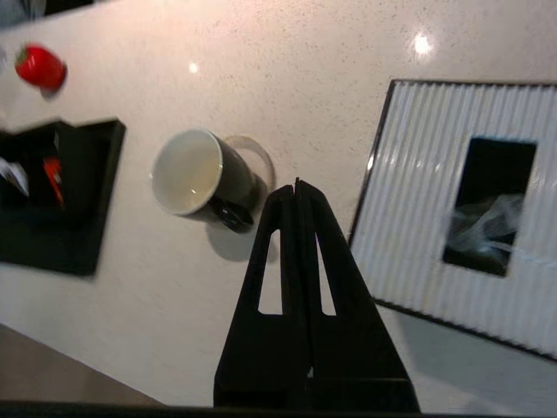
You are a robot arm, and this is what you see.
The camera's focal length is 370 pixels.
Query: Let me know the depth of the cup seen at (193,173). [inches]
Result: 14.8 in
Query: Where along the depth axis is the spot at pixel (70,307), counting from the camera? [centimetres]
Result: 53.3 cm
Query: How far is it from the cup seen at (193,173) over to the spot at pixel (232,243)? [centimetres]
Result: 9.8 cm
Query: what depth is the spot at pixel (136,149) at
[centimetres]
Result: 54.1 cm
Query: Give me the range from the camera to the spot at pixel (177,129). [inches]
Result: 20.2 in
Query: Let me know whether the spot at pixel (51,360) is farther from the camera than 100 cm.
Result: Yes
